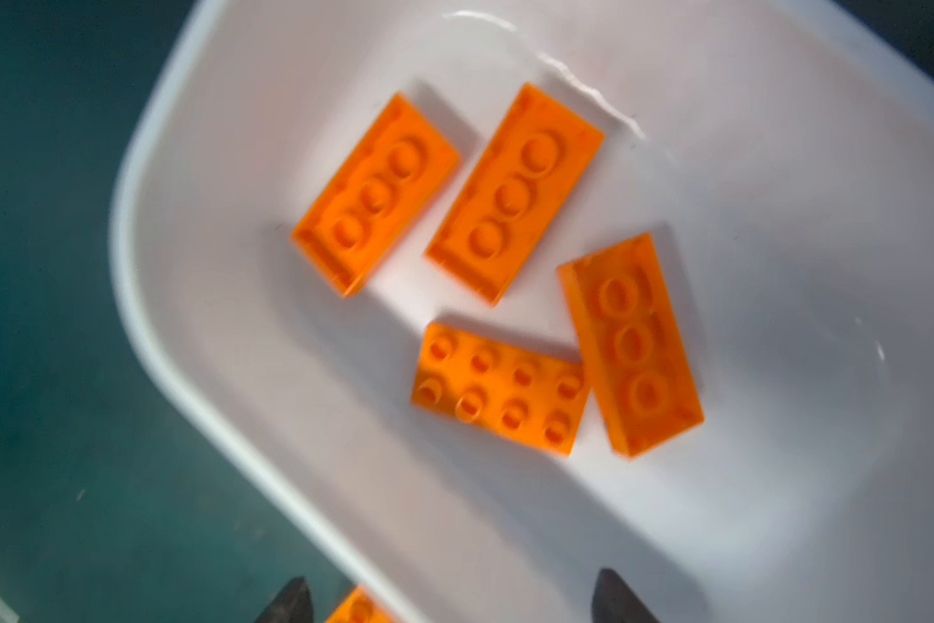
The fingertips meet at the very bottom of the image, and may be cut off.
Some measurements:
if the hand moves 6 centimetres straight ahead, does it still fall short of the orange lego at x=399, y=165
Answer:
yes
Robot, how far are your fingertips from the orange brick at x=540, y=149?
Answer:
about 129 millimetres
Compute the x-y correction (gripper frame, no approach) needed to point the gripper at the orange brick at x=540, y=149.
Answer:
35 millimetres right / 79 millimetres up
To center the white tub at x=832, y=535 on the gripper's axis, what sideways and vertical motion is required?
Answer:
131 millimetres right / 29 millimetres down
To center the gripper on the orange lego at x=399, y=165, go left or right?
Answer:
left
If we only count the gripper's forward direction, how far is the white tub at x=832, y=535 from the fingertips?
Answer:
about 40 millimetres
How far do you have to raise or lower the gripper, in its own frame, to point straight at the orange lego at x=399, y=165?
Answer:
74 millimetres up
